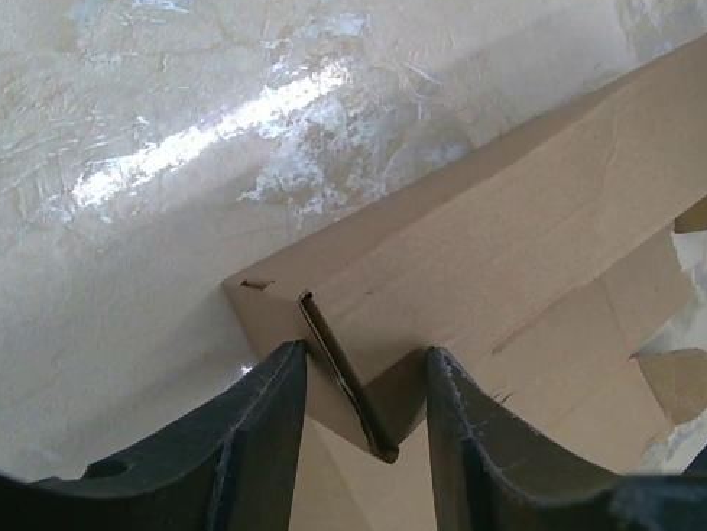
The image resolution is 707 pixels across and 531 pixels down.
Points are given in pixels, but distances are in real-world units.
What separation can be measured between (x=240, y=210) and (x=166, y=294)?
0.133ft

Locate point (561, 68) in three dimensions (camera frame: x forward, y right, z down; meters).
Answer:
(0.279, 0.106, -0.100)

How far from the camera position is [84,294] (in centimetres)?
19.6

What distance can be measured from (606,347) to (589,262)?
147 mm

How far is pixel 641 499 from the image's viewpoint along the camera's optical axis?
3.1 centimetres

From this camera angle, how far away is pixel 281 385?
11.2 centimetres

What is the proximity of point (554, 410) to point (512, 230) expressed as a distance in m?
0.157

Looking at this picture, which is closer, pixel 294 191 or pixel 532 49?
pixel 294 191

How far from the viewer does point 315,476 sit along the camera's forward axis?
22.5 cm

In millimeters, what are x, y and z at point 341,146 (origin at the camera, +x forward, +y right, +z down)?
(232, -4, -49)

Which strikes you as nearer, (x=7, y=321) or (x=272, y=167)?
(x=7, y=321)

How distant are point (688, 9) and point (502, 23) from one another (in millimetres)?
146

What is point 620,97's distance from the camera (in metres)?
0.173

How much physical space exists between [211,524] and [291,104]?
180 mm

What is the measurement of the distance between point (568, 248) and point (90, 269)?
0.512 ft

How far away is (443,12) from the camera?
25.0cm

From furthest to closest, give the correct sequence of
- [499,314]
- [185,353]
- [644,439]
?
[644,439], [185,353], [499,314]

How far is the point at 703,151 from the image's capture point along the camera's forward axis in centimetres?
18.5

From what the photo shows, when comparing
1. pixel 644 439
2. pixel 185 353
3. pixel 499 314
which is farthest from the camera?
pixel 644 439

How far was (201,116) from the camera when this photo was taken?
0.688ft

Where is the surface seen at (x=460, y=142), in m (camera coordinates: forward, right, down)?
(0.256, 0.049, -0.056)

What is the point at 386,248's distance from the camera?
0.458ft

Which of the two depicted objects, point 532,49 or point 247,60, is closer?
point 247,60
